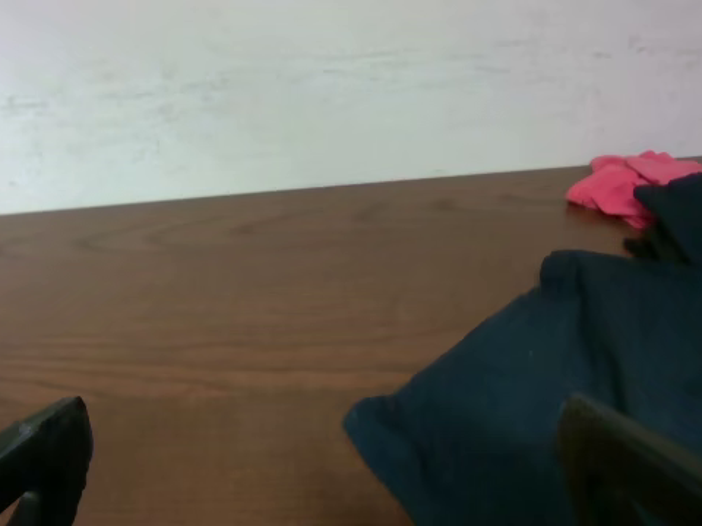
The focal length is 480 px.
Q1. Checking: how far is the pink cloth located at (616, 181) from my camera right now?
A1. Approximately 498 mm

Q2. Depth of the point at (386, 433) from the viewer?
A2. Approximately 278 mm

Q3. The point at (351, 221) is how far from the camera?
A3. Approximately 524 mm

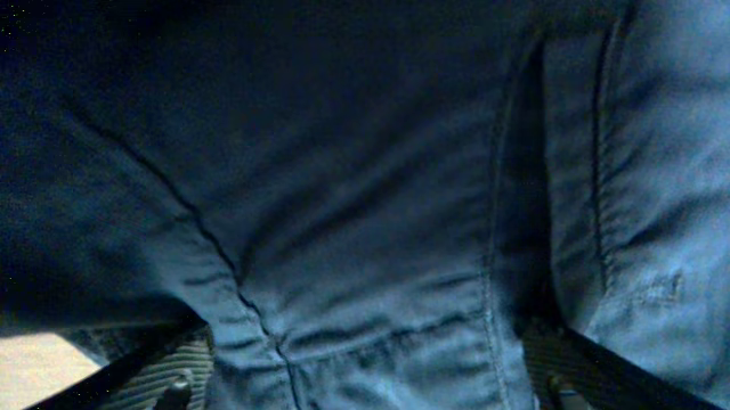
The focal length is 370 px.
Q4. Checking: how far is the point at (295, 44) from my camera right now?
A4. Approximately 72 mm

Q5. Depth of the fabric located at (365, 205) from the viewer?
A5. Approximately 86 mm

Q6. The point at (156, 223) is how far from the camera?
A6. Approximately 85 mm

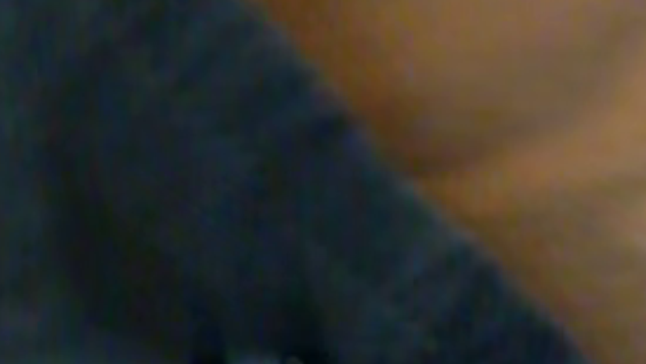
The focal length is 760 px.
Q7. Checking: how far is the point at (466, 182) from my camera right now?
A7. Approximately 92 mm

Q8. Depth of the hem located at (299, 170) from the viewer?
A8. Approximately 85 mm

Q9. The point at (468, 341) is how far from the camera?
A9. Approximately 95 mm

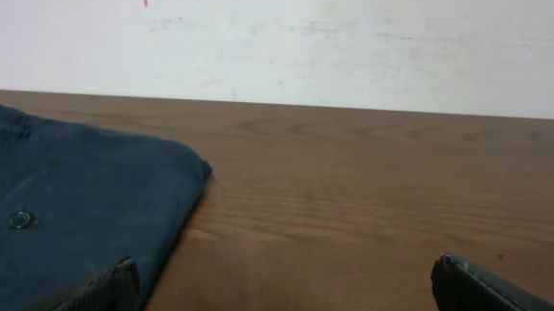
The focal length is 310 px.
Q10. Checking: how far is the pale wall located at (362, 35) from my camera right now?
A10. Approximately 547 mm

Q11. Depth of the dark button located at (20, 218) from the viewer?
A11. Approximately 257 mm

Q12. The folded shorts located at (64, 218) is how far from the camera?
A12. Approximately 263 mm

